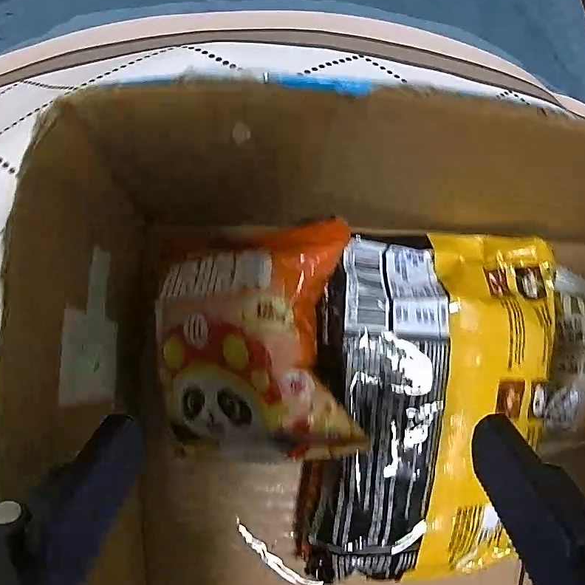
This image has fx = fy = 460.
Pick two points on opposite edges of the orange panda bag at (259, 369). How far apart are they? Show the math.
True size ~ 7.9 cm
Edge pixels: (249, 239), (267, 460)
Apparent size = sqrt((267 - 249)**2 + (460 - 239)**2) = 222 px
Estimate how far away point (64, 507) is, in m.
0.07
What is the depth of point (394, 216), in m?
0.18
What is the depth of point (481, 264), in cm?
18.3
